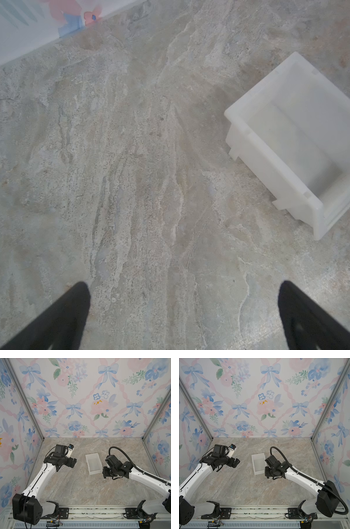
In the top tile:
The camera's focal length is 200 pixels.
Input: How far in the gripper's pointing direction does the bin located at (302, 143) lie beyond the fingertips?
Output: 21.7 cm
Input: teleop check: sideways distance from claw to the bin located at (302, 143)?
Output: right by 17.3 cm
